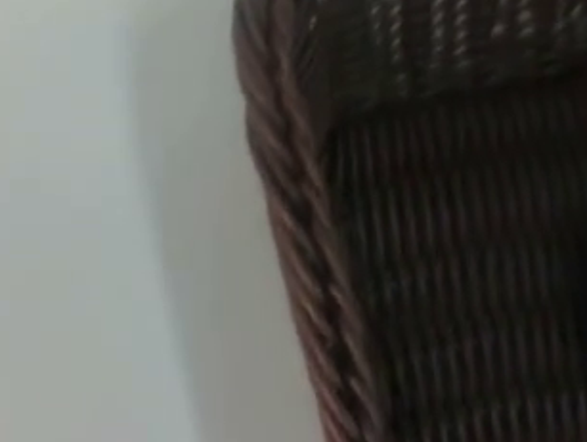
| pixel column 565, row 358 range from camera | 36.6 centimeters |
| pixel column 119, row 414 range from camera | 35.0 centimeters |
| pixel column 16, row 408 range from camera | 34.6 centimeters |
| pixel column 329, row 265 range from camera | 30.2 centimeters |
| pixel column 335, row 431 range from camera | 29.0 centimeters |
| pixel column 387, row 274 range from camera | 36.7 centimeters |
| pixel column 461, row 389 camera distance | 36.0 centimeters |
